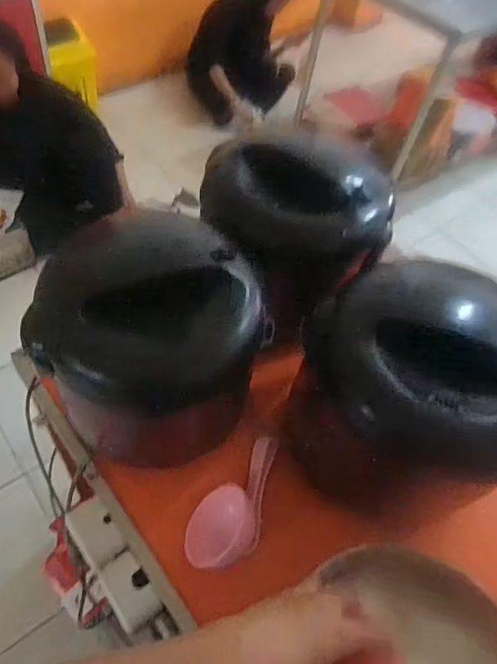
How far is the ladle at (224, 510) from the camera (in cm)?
61.0
